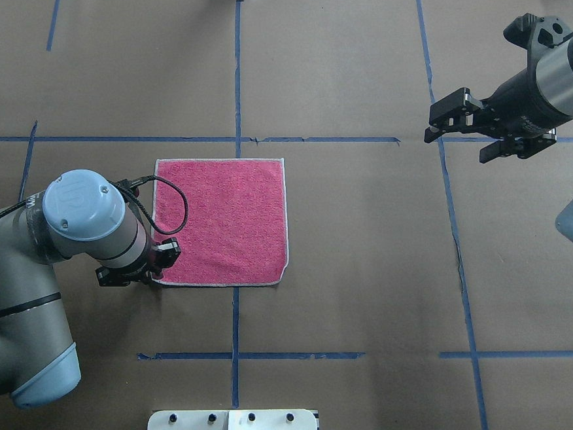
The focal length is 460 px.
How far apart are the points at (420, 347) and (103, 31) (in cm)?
88.0
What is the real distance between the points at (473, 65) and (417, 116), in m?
0.182
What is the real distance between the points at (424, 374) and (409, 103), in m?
0.516
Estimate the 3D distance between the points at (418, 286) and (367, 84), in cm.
41.8
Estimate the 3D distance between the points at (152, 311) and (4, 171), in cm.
39.5
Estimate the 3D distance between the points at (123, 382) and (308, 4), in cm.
85.0
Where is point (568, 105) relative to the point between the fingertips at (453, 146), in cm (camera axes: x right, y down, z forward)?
3.1, -2.3, -19.1
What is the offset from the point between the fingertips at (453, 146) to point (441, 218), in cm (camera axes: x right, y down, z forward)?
6.1, 11.2, 18.5
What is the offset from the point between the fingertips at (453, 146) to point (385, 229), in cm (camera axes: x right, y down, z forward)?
-4.5, 13.2, 17.6
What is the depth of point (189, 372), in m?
0.744
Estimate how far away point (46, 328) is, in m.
0.496
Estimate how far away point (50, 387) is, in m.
0.487
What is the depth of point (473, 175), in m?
0.871
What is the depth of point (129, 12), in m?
1.007
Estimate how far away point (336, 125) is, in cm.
90.5
